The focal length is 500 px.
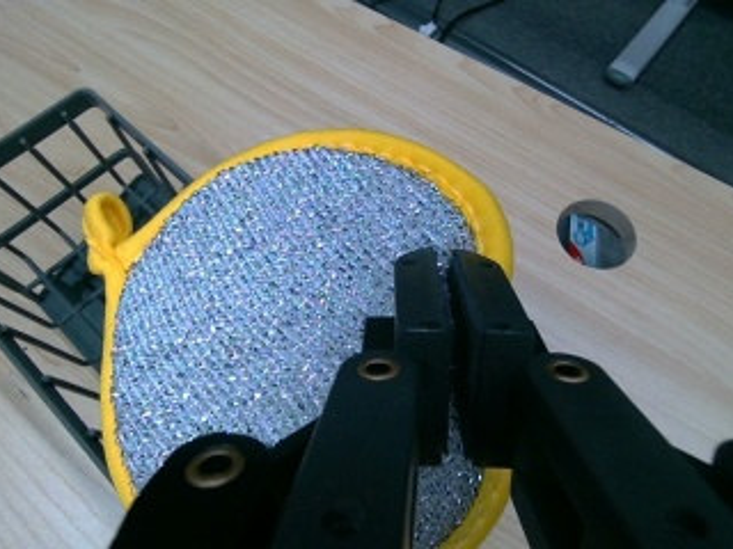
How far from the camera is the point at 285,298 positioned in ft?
0.42

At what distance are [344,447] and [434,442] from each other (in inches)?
0.99

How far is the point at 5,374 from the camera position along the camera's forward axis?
0.934ft

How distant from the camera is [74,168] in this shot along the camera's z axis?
34.1cm

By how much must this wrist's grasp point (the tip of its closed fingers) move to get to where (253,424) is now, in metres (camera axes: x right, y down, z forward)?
(-0.042, 0.027, 0.002)

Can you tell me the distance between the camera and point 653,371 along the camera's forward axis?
265mm

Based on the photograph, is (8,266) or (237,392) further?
(8,266)

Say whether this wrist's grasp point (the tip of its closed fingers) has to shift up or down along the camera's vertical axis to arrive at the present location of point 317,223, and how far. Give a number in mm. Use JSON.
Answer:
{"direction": "up", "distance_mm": 21}

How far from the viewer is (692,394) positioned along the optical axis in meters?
0.26

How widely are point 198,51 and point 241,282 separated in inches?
12.39

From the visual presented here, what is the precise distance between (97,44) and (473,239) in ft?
1.27

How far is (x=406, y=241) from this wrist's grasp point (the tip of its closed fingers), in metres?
0.02

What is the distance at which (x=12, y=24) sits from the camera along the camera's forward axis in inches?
15.79

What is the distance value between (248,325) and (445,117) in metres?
0.27

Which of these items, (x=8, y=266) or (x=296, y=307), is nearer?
(x=296, y=307)

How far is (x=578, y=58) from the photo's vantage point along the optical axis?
126.1 centimetres

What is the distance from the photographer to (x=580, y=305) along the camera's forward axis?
0.932 feet

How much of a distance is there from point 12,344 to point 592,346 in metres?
0.27

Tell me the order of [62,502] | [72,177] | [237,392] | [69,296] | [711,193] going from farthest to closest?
[72,177] > [711,193] > [69,296] > [62,502] > [237,392]

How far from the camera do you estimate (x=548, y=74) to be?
1242 millimetres

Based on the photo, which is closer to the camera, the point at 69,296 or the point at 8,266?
the point at 69,296

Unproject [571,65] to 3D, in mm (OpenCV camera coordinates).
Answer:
(533, -544, 1252)

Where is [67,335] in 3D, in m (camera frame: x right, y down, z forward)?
(-0.160, 0.033, 0.279)

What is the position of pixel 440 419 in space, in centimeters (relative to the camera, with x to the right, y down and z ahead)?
(1.2, 2.3, 7.9)

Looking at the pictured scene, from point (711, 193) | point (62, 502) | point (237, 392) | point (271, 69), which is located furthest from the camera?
point (271, 69)

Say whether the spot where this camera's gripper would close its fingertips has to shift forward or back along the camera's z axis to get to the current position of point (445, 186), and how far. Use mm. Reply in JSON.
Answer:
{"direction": "forward", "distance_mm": 22}

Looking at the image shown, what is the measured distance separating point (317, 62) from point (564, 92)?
40.96 inches
